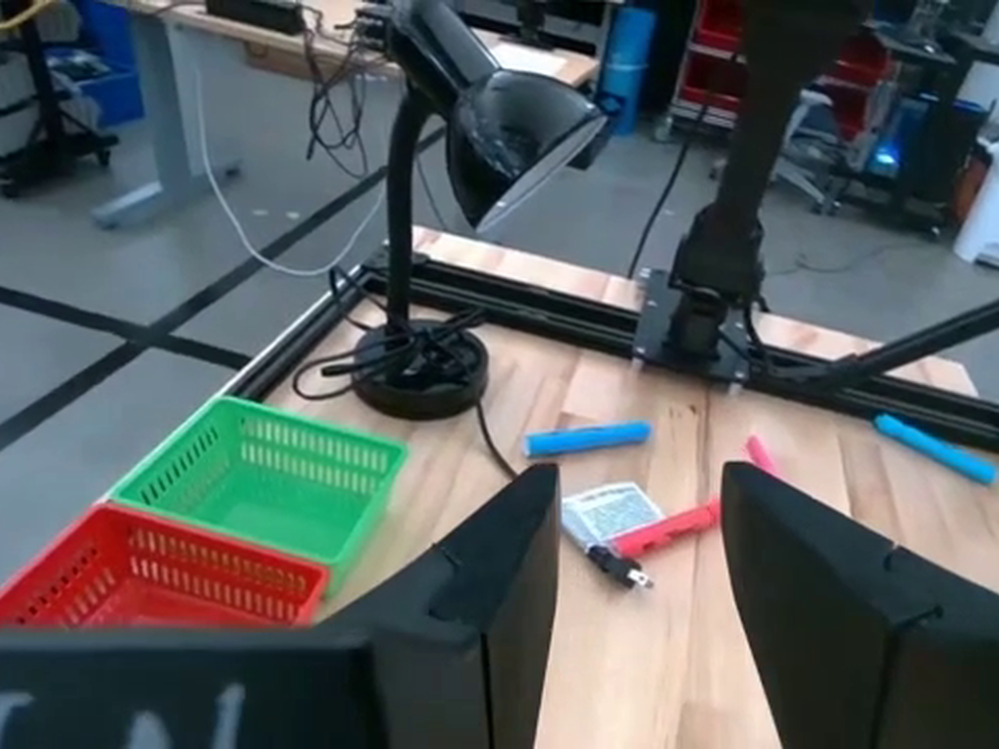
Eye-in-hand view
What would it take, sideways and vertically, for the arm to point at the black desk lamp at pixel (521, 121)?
left 5.4 cm, up 6.5 cm

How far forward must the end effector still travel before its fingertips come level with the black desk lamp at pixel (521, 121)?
38.4 cm

